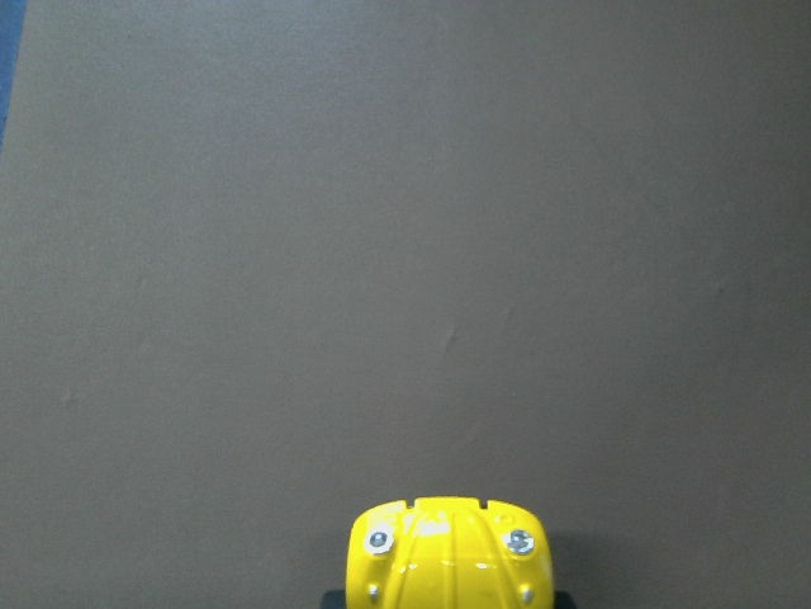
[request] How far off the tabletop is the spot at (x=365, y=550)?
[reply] 2.4 inches
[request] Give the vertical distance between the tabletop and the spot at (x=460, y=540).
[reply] 2.5 inches
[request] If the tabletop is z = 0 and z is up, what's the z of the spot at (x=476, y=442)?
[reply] 0.0 inches
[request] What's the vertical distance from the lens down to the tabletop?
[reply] 7.7 inches
